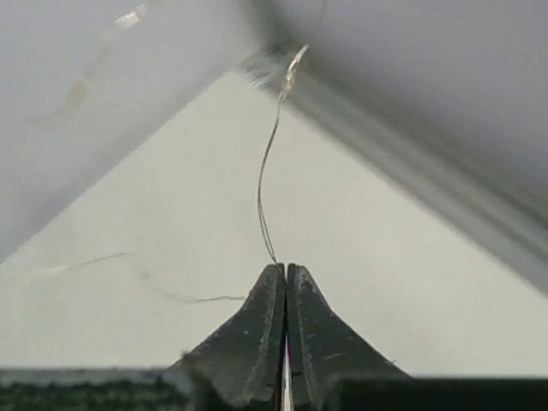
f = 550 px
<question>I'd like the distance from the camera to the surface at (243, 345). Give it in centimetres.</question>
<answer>In camera coordinates, the surface at (243, 345) has a depth of 8.9cm.</answer>
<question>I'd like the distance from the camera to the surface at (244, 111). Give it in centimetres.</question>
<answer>In camera coordinates, the surface at (244, 111) has a depth of 74.2cm.</answer>
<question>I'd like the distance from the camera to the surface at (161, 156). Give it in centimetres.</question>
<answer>In camera coordinates, the surface at (161, 156) has a depth of 76.2cm.</answer>
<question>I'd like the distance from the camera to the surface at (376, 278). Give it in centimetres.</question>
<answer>In camera coordinates, the surface at (376, 278) has a depth of 50.8cm.</answer>
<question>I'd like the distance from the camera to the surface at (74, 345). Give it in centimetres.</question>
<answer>In camera coordinates, the surface at (74, 345) has a depth of 62.8cm.</answer>
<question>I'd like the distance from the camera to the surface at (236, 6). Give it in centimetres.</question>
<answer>In camera coordinates, the surface at (236, 6) has a depth of 78.3cm.</answer>
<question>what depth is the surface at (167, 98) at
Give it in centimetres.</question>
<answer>The z-distance from the camera to the surface at (167, 98) is 80.3cm.</answer>
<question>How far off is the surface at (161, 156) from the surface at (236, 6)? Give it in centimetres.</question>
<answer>The surface at (161, 156) lies at a distance from the surface at (236, 6) of about 23.8cm.</answer>
